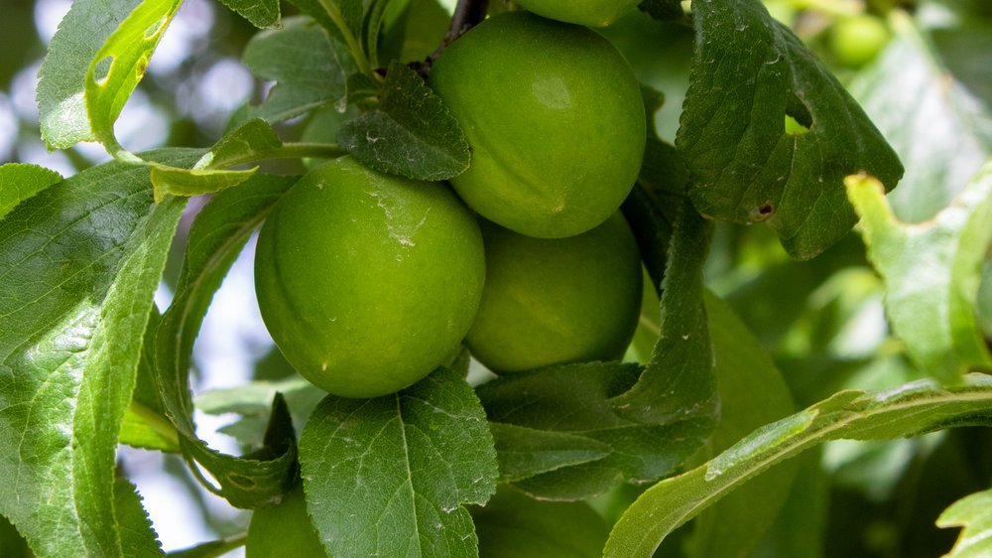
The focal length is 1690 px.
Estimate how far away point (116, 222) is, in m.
0.226
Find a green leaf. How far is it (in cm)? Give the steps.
Location: (183, 333)
Edge pixels: (215, 196), (230, 502)
Size in pixels = √((230 - 215)² + (502 - 196)²) = 306 px
Physical size ≈ 4.5 cm
Depth = focal length · physical size / size in pixels = 1690 · 4.5 / 306 = 24.9 cm
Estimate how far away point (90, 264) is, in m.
0.222
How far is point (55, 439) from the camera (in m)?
0.212
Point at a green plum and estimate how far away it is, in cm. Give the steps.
Location: (368, 277)
Edge pixels: (360, 396), (374, 172)
Size in pixels = √((374 - 360)² + (396 - 172)²) = 224 px
Physical size ≈ 3.0 cm
Depth = focal length · physical size / size in pixels = 1690 · 3.0 / 224 = 22.6 cm
